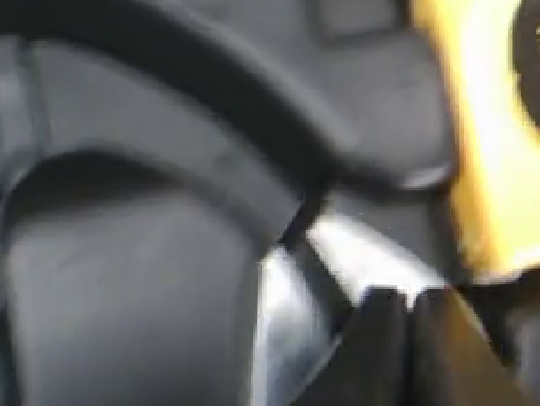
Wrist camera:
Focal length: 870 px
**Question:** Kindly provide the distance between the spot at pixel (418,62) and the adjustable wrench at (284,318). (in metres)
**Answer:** 0.042 metres

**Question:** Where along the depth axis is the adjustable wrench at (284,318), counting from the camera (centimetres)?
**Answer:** 11.5 centimetres

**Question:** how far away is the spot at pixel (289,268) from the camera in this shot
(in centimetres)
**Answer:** 11.6 centimetres

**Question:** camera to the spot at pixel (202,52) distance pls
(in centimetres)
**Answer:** 12.7 centimetres

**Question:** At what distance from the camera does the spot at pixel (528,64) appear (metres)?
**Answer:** 0.126 metres

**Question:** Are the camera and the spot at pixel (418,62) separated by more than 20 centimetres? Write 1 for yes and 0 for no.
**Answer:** 0

